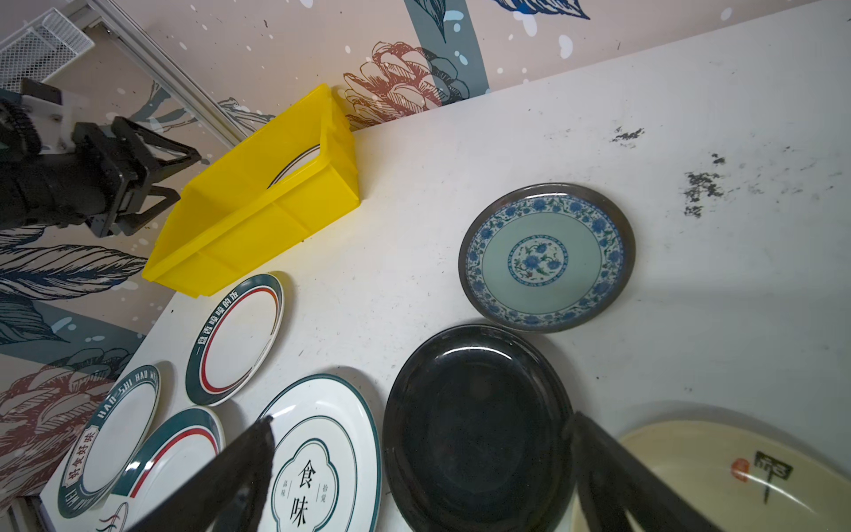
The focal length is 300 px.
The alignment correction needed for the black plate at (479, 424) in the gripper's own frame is 4 cm to the right and 12 cm down.
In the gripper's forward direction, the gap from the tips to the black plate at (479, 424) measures 10 cm.
